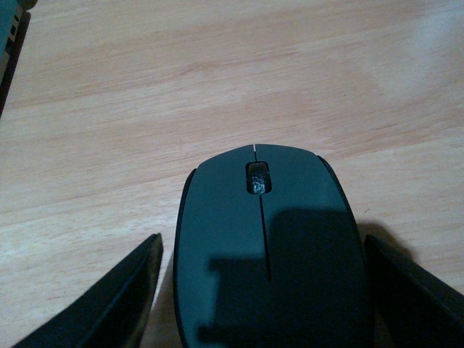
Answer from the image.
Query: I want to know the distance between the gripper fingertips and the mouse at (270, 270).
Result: 0.022 metres.
